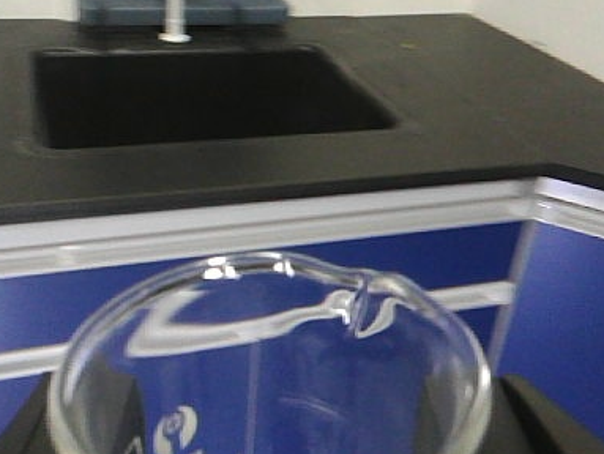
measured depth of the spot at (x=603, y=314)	108 cm
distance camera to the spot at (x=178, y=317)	12 cm
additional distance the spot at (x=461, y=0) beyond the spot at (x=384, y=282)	158 cm
